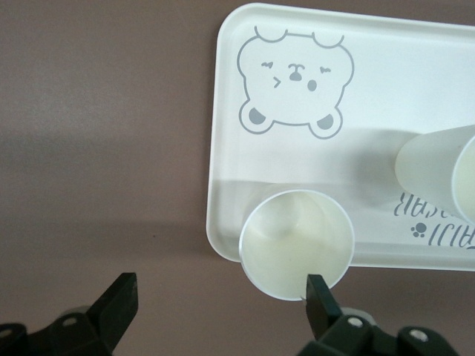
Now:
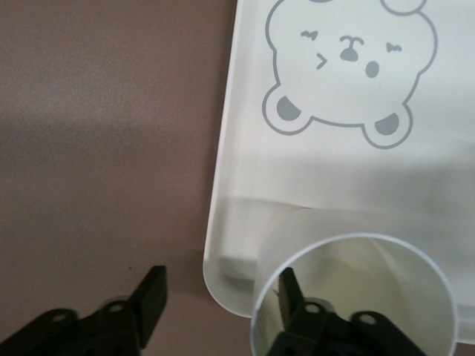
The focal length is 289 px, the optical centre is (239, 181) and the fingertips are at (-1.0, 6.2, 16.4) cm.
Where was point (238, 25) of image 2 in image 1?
[218, 61]
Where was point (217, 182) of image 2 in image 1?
[211, 170]
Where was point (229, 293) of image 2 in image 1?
[226, 247]
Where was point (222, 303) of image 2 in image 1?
[222, 253]
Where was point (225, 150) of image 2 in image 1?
[215, 148]
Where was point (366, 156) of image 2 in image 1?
[312, 144]
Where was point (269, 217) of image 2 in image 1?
[249, 192]
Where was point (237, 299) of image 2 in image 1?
[232, 250]
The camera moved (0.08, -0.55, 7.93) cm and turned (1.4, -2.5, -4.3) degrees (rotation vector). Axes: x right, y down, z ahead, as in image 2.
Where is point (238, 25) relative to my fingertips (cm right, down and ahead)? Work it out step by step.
In image 1: (218, 61)
Lens distortion: small
With the camera's turn undone = (218, 61) rotated by (-1.4, 2.5, 4.3) degrees = (239, 69)
Disparity in y = 69 - 25 = 44 px
Pixels from centre = 69 - 181 = -112 px
Depth = (focal length * move down - pixels from centre * move ahead) / disparity = (289 * (-0.55) - (-112) * 7.93) / 44 = (-158.95 - (-888.16)) / 44 = 729.21 / 44 = 16.6 cm
Right of the camera = (x - centre x) * depth / focal length = (238 - 239) * 16.6 / 289 = -0.1 cm
Down from the camera = (y - centre y) * depth / focal length = (25 - 181) * 16.6 / 289 = -9.0 cm
From the fingertips = (right, down, depth) - fingertips = (-0.1, -9.0, 16.6) - (-1.0, 6.2, 16.4) = (0.9, -15.2, 0.2) cm
Is that point where the fingertips would close? no
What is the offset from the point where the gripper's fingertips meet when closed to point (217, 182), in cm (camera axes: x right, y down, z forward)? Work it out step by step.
In image 1: (211, 170)
Lens distortion: small
With the camera's turn undone = (211, 170) rotated by (-1.4, 2.5, 4.3) degrees = (224, 175)
Disparity in x = 224 - 217 = 7 px, too small to triangulate
Depth by eye ≈ 17.2 cm
Right of the camera = (x - centre x) * depth / focal length = (217 - 239) * 17.2 / 289 = -1.3 cm
Down from the camera = (y - centre y) * depth / focal length = (182 - 181) * 17.2 / 289 = 0.1 cm
From the fingertips = (right, down, depth) - fingertips = (-1.3, 0.1, 17.2) - (-1.0, 6.2, 16.4) = (-0.3, -6.1, 0.8) cm
Is that point where the fingertips would close? no
